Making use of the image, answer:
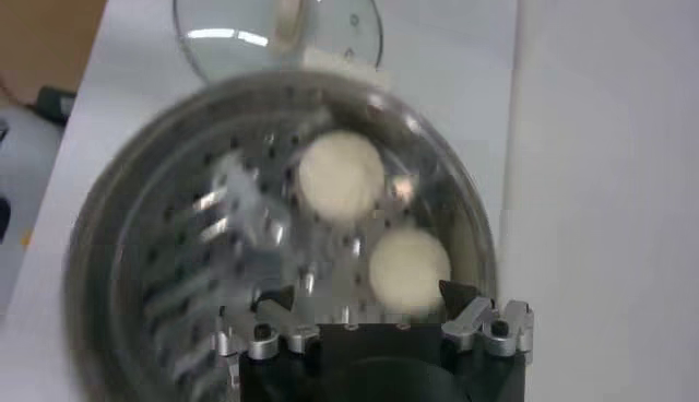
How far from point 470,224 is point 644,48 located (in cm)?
34.2

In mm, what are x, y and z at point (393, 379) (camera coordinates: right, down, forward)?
(15, 62, 130)

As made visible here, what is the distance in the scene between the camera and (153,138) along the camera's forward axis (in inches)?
9.10

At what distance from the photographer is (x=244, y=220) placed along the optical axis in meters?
0.306

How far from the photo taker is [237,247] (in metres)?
0.302

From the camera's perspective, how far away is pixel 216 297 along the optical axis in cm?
29.1

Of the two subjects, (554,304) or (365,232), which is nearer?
(365,232)

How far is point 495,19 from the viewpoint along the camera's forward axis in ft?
2.006

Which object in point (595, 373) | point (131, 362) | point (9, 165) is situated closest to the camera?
point (131, 362)

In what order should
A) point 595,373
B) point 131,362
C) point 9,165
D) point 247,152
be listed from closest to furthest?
point 131,362 < point 247,152 < point 595,373 < point 9,165

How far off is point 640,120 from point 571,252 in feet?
0.573

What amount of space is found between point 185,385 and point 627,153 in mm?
517

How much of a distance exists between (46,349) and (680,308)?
65.9cm

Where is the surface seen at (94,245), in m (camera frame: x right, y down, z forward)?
(-0.161, 0.023, 0.223)

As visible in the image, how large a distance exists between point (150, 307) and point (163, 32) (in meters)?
0.357

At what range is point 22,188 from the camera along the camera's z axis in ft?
2.561

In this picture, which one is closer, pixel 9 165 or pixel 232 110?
pixel 232 110

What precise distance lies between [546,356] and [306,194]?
1.280 feet

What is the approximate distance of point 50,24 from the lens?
1070 millimetres

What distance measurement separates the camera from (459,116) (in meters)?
0.562

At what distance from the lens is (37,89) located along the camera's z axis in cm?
103.8

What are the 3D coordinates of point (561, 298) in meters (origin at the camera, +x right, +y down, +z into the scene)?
(0.272, 0.118, 0.463)
